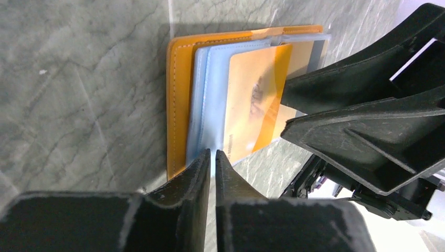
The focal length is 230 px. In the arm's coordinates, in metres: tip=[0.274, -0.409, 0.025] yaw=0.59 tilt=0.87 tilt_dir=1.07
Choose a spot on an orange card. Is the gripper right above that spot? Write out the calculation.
Orange card: at (251, 99)
Going straight down, the gripper lands at: (210, 152)
Offset right in the image ≈ 0.036 m
Offset up in the image ≈ 0.029 m
Image right, in the arm's axes = (cos(yaw), sin(yaw)) = (cos(0.59), sin(0.59)) = (0.831, 0.556)
Image up, in the arm's axes = (-sin(yaw), cos(yaw)) = (-0.556, 0.831)
Move = offset right · image right + offset up · image up = 0.036 · (0.831, 0.556) + 0.029 · (-0.556, 0.831) = (0.014, 0.044) m
Goal = tip + move = (0.274, -0.409) + (0.014, 0.044) = (0.288, -0.365) m
Length of the move = √(0.014² + 0.044²) = 0.046 m
Lined up (within 0.02 m)? 0.046 ≥ 0.02, so no
